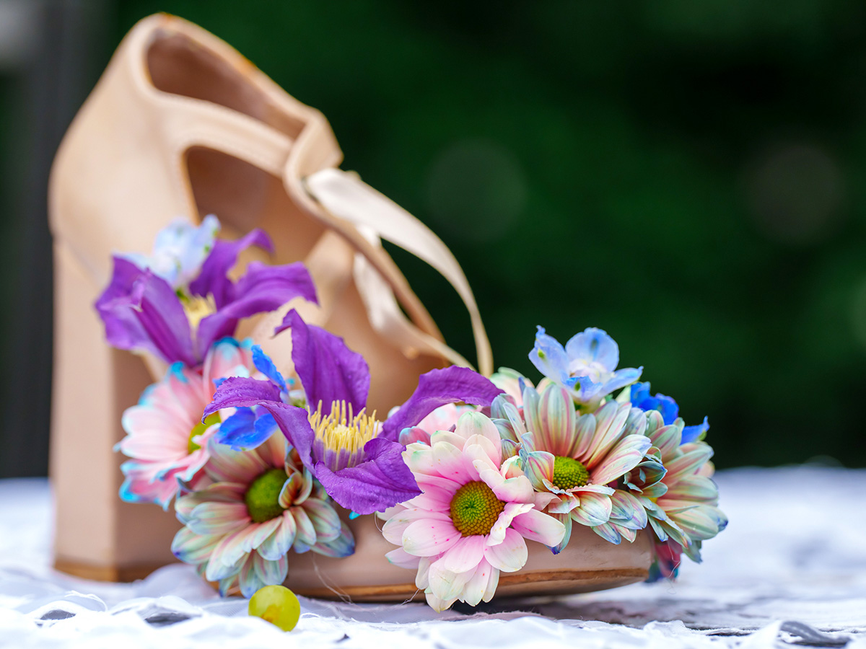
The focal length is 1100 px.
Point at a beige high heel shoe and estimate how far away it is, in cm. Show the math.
Position in the image: (315, 219)
Edge pixels: (107, 72), (418, 595)
Apparent span = sqrt((418 - 107)^2 + (595 - 72)^2) = 608 px
Actual span: about 19.8 cm
Depth = focal length * actual span / apparent span = 1100 * 19.8 / 608 = 35.8 cm
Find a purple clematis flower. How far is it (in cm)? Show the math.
Position in the image: (338, 416)
Edge pixels: (213, 395), (486, 406)
Apparent span = sqrt((486 - 213)^2 + (406 - 395)^2) = 273 px
Actual span: about 6.7 cm
Depth = focal length * actual span / apparent span = 1100 * 6.7 / 273 = 27.0 cm
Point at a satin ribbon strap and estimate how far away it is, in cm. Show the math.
Position in the image: (398, 234)
Edge pixels: (322, 169), (492, 353)
Apparent span = sqrt((492 - 322)^2 + (353 - 169)^2) = 251 px
Actual span: about 7.6 cm
Depth = focal length * actual span / apparent span = 1100 * 7.6 / 251 = 33.3 cm
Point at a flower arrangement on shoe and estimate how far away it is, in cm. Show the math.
Position in the image: (399, 459)
Edge pixels: (109, 338), (724, 515)
Apparent span = sqrt((724 - 109)^2 + (515 - 338)^2) = 640 px
Actual span: about 15.5 cm
Depth = focal length * actual span / apparent span = 1100 * 15.5 / 640 = 26.6 cm
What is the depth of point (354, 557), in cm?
26.7
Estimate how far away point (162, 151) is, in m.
0.358
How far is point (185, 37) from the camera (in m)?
0.384
